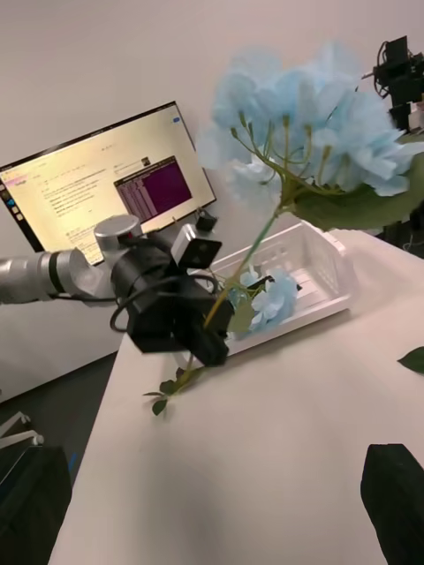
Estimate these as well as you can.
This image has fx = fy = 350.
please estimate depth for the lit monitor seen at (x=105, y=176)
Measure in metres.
1.93
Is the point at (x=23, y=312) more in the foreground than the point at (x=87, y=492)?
Nope.
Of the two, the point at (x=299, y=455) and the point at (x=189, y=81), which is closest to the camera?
point at (x=299, y=455)
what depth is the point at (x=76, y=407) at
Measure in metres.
2.33
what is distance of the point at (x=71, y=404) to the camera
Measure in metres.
2.40
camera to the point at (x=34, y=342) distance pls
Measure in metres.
2.69
